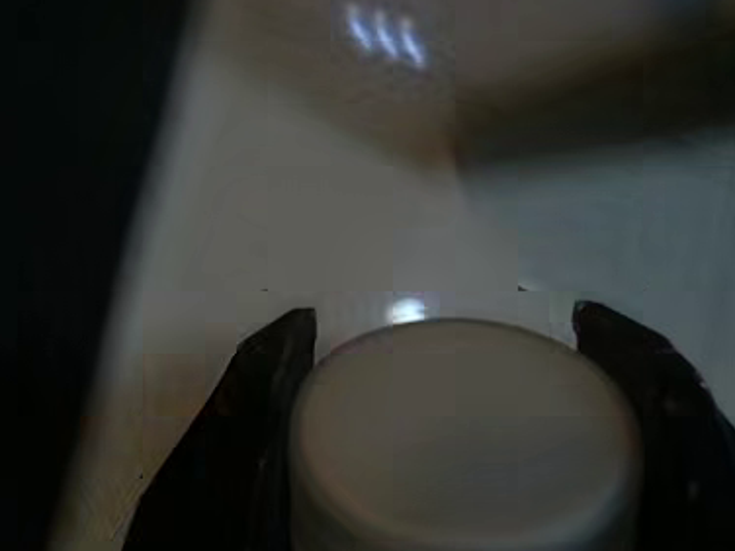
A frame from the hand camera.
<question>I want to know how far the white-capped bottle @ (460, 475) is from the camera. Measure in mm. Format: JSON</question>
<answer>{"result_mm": 72}</answer>
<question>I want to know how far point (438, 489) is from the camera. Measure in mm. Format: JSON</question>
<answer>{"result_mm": 70}</answer>
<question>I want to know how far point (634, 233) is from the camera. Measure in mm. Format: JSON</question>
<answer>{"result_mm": 760}</answer>
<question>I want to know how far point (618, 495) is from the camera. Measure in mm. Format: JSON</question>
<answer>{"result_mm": 70}</answer>
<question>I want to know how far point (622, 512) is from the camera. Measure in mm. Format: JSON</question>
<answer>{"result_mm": 70}</answer>
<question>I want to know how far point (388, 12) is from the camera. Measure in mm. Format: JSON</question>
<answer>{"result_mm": 711}</answer>
